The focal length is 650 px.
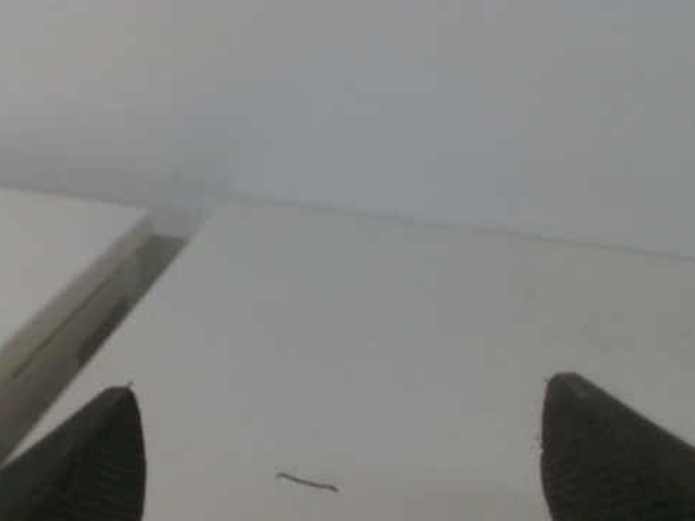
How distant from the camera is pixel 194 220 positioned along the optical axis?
679 mm

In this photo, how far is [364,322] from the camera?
1.583 ft

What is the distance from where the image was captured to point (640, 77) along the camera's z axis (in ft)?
1.834

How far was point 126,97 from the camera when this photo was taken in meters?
0.624

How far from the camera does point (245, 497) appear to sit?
32.9cm

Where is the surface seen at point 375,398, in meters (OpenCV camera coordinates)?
(0.017, 0.086, 0.406)

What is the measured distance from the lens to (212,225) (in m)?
0.608

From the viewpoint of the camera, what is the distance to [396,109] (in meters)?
0.594

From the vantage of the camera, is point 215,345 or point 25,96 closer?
point 215,345

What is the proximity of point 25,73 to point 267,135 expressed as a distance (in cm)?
24.1

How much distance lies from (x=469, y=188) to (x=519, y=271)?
97 millimetres

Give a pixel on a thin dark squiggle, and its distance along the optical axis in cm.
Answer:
[312,484], 34.2 cm

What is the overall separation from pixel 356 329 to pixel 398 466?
0.132 m

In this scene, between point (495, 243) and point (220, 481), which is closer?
point (220, 481)

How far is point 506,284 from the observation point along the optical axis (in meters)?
0.550

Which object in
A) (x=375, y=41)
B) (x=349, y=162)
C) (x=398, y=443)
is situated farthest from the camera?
(x=349, y=162)

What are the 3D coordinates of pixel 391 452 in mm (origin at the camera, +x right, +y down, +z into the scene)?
(25, 107, 366)

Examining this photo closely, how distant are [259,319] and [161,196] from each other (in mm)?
259
